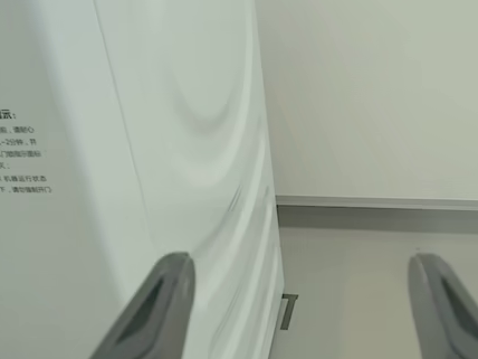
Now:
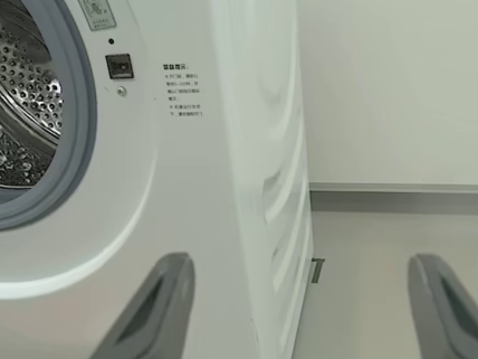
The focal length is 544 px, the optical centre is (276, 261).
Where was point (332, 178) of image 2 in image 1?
[307, 190]
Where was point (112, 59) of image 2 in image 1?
out of view
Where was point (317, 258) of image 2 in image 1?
[289, 294]
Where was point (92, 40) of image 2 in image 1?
out of view
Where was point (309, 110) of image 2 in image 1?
[278, 112]
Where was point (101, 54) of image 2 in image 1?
out of view
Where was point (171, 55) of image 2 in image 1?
out of view
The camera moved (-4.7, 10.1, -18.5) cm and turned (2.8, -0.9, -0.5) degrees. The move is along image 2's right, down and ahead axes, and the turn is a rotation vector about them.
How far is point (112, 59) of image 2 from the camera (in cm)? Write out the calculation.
Same point in image 1: out of view, so can't triangulate
Depth ~ 47.3 cm
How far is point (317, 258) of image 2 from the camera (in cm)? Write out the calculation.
Same point in image 1: (289, 294)
Lens distortion: small
Corrected for the turn = (289, 294) rotated by (-2.8, 0.9, 0.5) degrees = (297, 321)
Disparity in y = 321 - 258 = 63 px
Pixels from centre = 321 - 261 = 60 px
Depth = (focal length * move down - pixels from centre * move ahead) / disparity = (544 * 10.1 - 60 * (-18.5)) / 63 = (5494.4 - (-1110)) / 63 = 6604.4 / 63 = 104.8 cm
